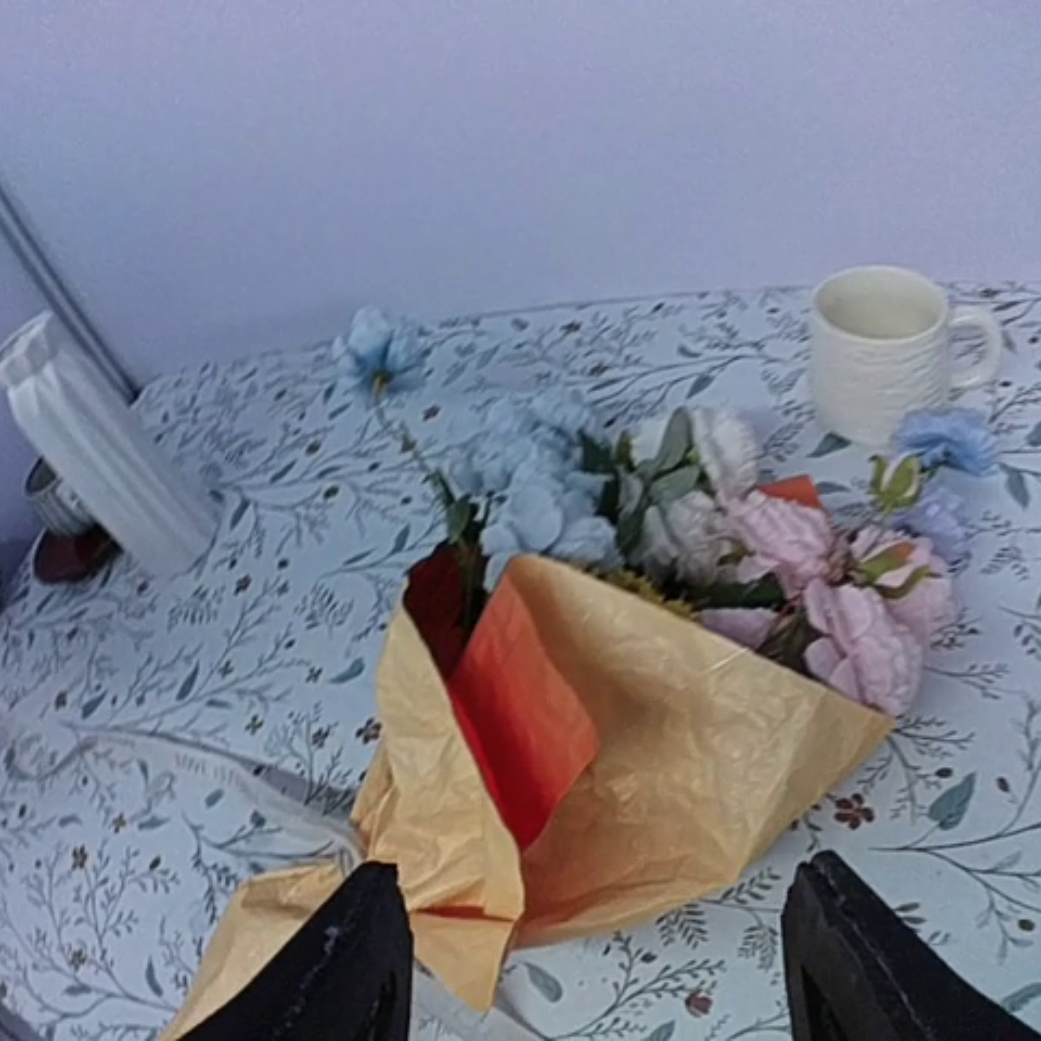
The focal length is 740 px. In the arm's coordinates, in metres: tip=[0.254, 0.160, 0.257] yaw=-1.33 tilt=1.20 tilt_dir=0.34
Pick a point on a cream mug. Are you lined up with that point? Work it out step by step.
Cream mug: at (883, 363)
Where the gripper would land, going straight down: (743, 1006)
Offset right in the image ≈ 0.137 m
Offset up in the image ≈ 0.320 m
Image right, in the arm's axes = (cos(yaw), sin(yaw)) = (cos(-1.33), sin(-1.33)) = (0.238, -0.971)
Image up, in the arm's axes = (-sin(yaw), cos(yaw)) = (0.971, 0.238)
Move = offset right * image right + offset up * image up = 0.137 * (0.238, -0.971) + 0.320 * (0.971, 0.238) = (0.343, -0.057) m
Goal = tip + move = (0.254, 0.160) + (0.343, -0.057) = (0.597, 0.103) m
Length of the move = sqrt(0.343^2 + (-0.057)^2) = 0.348 m
Lined up (within 0.02 m)? 0.348 >= 0.02, so no
